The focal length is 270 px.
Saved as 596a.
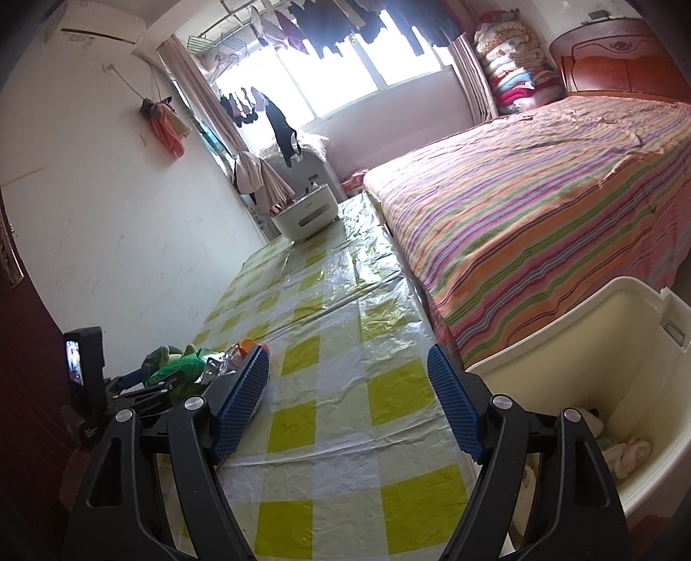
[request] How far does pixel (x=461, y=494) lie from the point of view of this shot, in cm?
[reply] Roughly 11.1 cm from the viewpoint.
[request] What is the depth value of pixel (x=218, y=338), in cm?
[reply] Around 52.0 cm.
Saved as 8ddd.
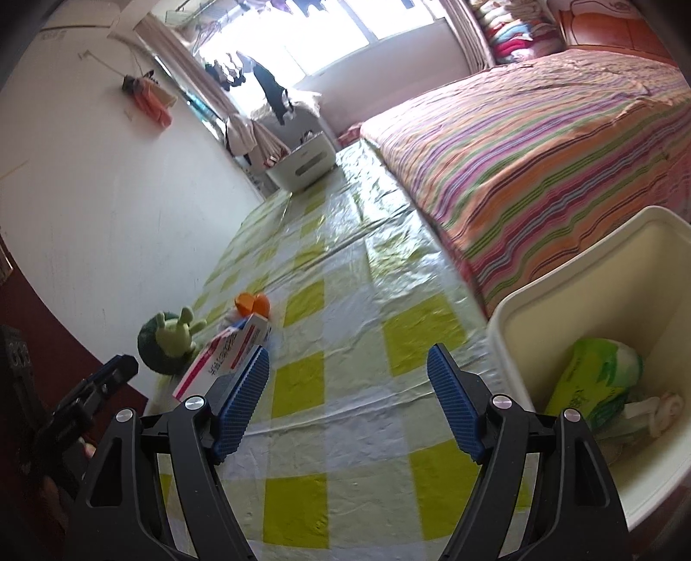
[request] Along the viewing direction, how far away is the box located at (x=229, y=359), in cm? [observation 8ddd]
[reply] Its depth is about 24.5 cm.
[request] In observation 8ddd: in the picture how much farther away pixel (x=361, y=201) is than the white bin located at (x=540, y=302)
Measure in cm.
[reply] Roughly 28.7 cm farther from the camera.
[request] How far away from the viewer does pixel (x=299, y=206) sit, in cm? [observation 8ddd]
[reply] Close to 61.8 cm.
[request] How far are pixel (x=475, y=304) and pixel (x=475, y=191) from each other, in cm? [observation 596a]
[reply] They're about 27.3 cm apart.
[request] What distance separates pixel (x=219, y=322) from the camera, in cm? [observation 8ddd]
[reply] Looks like 40.2 cm.
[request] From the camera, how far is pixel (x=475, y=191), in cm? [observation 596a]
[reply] That's 44.9 cm.
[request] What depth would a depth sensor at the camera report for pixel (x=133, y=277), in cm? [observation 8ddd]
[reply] 61.0 cm.
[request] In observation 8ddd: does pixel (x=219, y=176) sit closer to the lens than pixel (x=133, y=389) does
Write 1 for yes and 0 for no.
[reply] 0
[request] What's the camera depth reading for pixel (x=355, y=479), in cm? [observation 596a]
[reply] 15.4 cm or so.
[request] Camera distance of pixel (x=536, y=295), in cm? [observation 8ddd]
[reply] Somewhere near 13.8 cm.
